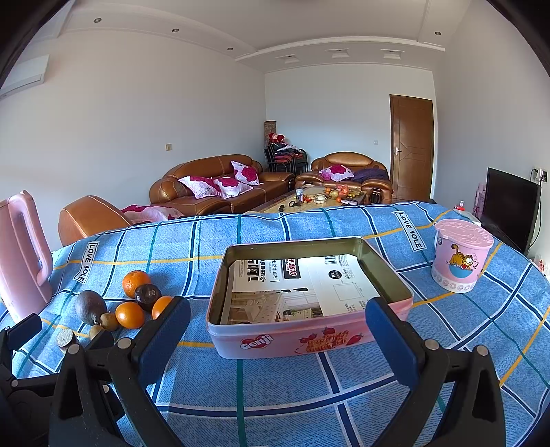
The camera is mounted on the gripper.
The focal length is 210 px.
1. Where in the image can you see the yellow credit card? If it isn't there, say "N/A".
N/A
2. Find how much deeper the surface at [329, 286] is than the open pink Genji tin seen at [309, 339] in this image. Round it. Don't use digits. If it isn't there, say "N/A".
Ten centimetres
